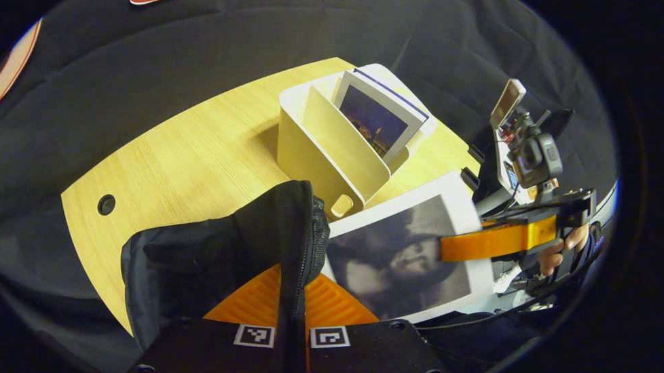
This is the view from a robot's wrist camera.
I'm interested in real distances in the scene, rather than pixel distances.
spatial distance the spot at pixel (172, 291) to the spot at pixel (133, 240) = 0.127m
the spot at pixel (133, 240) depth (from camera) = 0.246m
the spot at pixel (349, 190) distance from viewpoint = 0.324m
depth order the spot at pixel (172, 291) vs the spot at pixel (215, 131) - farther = the spot at pixel (215, 131)
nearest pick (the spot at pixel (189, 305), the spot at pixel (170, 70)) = the spot at pixel (189, 305)
